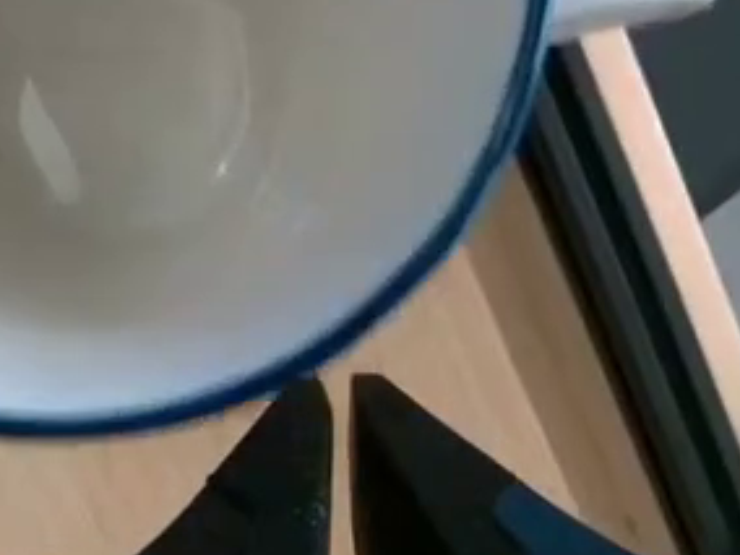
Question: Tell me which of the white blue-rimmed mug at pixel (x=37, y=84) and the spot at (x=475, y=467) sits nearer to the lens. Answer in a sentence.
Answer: It looks like the spot at (x=475, y=467) is nearer.

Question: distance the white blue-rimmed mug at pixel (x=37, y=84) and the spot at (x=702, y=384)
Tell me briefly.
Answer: Just about 197 millimeters.

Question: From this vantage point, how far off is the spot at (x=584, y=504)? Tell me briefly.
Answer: Somewhere near 257 millimeters.

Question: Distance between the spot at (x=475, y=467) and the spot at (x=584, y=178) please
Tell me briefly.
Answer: Somewhere around 163 millimeters.

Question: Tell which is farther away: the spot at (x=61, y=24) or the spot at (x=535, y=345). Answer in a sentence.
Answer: That's the spot at (x=535, y=345).

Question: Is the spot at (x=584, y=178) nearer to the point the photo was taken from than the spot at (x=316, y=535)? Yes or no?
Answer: no

